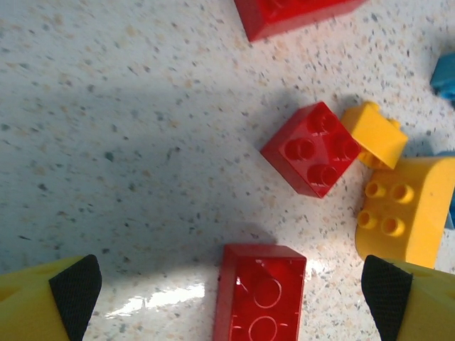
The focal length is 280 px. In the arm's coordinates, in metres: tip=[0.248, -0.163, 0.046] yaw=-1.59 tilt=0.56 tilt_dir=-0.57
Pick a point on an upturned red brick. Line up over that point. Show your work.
Upturned red brick: at (259, 291)
Where the gripper would land: (207, 243)
Gap right in the image: about 0.016 m
Gap up in the image: about -0.015 m
Image right, in the arm's axes = (cos(yaw), sin(yaw)) = (cos(-1.59), sin(-1.59)) = (-0.019, -1.000)
Image up, in the arm's axes = (-sin(yaw), cos(yaw)) = (1.000, -0.019)
Move = gap right * image right + gap up * image up = 0.016 * (-0.019, -1.000) + (-0.015) * (1.000, -0.019) = (-0.015, -0.016) m
Target = tip + move = (0.248, -0.163) + (-0.015, -0.016) = (0.233, -0.179) m
Length of the move = sqrt((-0.015)^2 + (-0.016)^2) = 0.022 m
Already lined up (within 0.02 m)? 0.022 >= 0.02, so no
